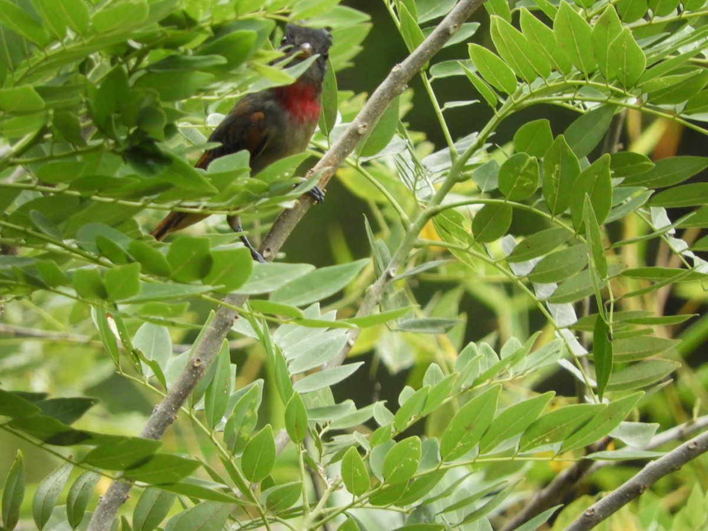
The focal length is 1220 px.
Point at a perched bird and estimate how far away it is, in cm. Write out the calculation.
Position in the image: (269, 121)
Opposite edges: (160, 238), (328, 32)
Size in pixels = sqrt((328 - 160)^2 + (238 - 32)^2) = 266 px
Real size ≈ 15.5 cm
Depth = focal length * real size / size in pixels = 1220 * 15.5 / 266 = 71.1 cm
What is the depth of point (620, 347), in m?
0.498
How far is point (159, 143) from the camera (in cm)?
40.9
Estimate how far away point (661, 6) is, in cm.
50.4
